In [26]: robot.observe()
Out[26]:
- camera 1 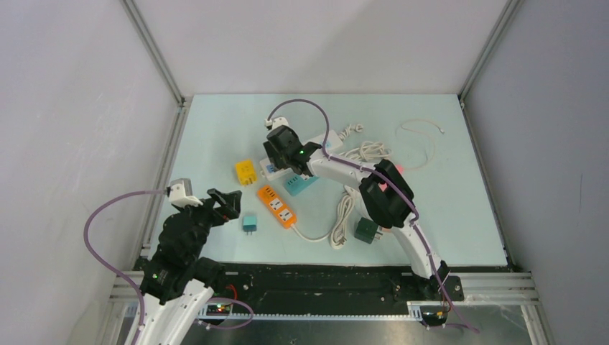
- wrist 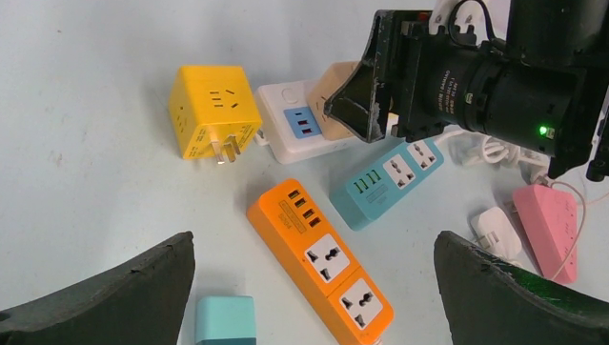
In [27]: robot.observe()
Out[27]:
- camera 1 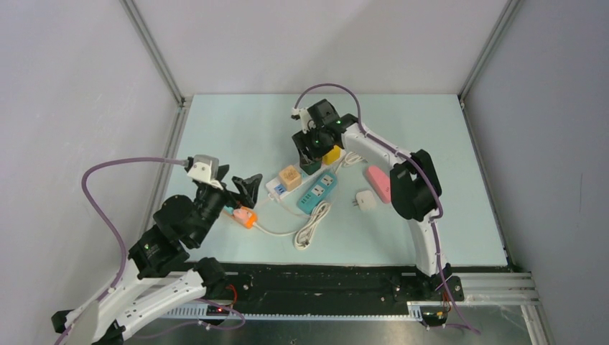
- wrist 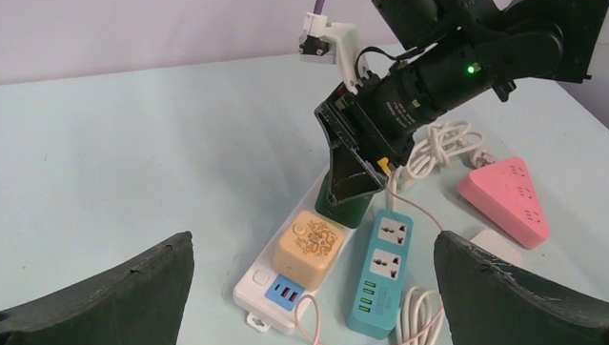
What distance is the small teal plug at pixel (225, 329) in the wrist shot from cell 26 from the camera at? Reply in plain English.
Roughly 295mm.

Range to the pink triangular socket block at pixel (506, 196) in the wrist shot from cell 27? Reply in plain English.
Maybe 554mm.

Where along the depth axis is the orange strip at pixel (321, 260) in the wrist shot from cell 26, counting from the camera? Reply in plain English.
It's roughly 352mm from the lens.

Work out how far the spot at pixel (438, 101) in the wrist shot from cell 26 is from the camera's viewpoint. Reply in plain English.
303mm from the camera.

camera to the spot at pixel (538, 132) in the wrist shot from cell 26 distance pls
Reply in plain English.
Maybe 248mm.

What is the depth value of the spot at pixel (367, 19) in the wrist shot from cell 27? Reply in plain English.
800mm.

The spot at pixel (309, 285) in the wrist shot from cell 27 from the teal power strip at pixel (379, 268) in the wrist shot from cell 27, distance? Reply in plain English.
~94mm

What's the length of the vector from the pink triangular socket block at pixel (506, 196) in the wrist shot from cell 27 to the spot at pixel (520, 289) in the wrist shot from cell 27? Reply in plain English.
It comes to 521mm.

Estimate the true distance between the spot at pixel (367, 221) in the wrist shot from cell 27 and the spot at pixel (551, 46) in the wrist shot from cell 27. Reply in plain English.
My estimate is 317mm.

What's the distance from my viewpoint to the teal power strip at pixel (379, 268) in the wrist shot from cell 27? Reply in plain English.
Estimated at 472mm.

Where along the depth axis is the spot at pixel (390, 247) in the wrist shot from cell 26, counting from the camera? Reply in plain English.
Around 432mm.

